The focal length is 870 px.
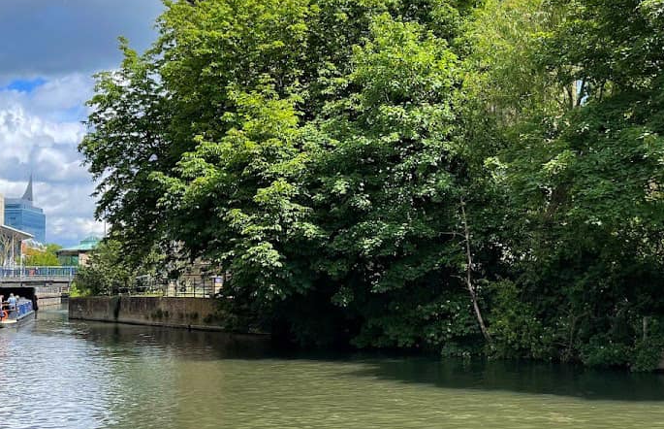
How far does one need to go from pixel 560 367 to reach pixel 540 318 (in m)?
2.17

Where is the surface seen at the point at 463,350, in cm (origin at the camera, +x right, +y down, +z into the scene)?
(410, 422, 2743)

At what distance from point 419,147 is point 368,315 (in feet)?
21.6

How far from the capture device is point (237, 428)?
15172mm

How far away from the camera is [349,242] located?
27.6 meters

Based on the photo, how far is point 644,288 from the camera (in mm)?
23574

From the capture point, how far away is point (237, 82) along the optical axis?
31.9 m

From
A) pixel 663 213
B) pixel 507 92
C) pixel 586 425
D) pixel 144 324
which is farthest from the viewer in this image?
pixel 144 324

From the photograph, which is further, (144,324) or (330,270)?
(144,324)

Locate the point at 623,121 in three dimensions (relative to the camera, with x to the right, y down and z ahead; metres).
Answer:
(7.04, -2.24, 20.96)

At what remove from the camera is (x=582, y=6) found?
23.1 metres

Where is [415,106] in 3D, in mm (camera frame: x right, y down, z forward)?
(2625, -3407, 27346)

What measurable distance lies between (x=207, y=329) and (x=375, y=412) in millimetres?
31839

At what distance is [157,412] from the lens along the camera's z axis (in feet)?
56.4

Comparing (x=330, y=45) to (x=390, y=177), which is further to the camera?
(x=330, y=45)

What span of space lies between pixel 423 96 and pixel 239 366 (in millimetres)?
10118

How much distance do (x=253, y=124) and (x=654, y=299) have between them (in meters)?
13.3

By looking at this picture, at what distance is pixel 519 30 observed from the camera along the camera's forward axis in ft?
86.6

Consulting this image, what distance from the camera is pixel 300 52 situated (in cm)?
3323

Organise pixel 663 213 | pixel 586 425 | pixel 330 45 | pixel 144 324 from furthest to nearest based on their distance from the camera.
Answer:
1. pixel 144 324
2. pixel 330 45
3. pixel 663 213
4. pixel 586 425

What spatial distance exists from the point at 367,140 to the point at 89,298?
148 ft

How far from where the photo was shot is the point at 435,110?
87.5 ft

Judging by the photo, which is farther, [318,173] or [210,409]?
[318,173]
